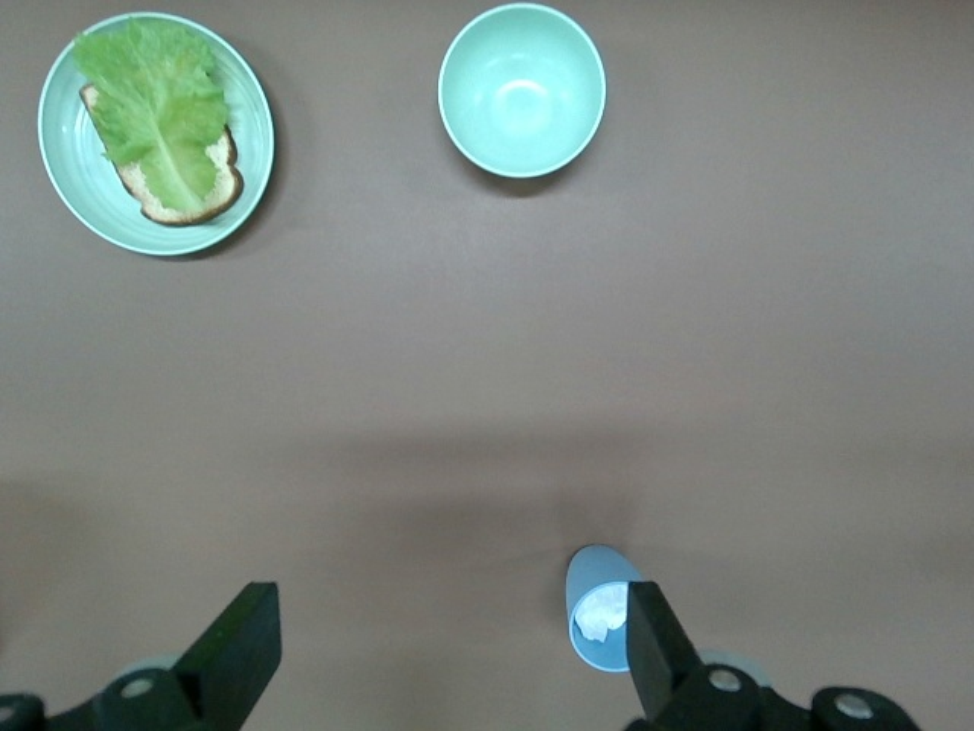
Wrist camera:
Does the blue cup @ x=597, y=570 lie on the left-hand or right-hand side of the gripper?
[a] left
[b] right

b

Distance the end effector must still advance to draw level with the blue cup @ x=597, y=570?
[a] 73.6 cm
[b] 15.4 cm
[c] 33.7 cm

c

